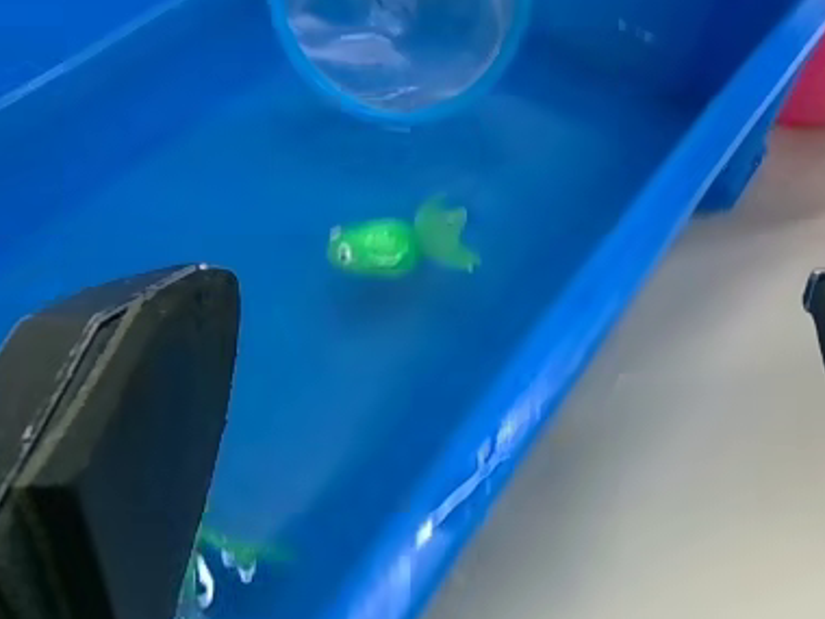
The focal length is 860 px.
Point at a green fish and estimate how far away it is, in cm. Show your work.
Position in the image: (381, 246)
Endpoints: (329, 245), (461, 233)
Span in pixels = sqrt((461 - 329)**2 + (245 - 233)**2) = 133 px
Actual span ~ 3.6 cm
Depth = focal length * actual span / span in pixels = 860 * 3.6 / 133 = 23.3 cm
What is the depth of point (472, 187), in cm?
24.3
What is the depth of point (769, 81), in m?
0.202
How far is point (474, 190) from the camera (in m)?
0.243
